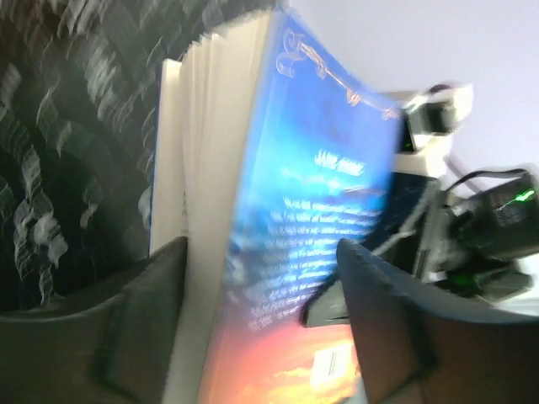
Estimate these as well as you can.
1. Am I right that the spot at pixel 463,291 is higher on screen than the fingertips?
no
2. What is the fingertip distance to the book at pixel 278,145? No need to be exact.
5 cm
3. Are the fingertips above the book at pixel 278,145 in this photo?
no
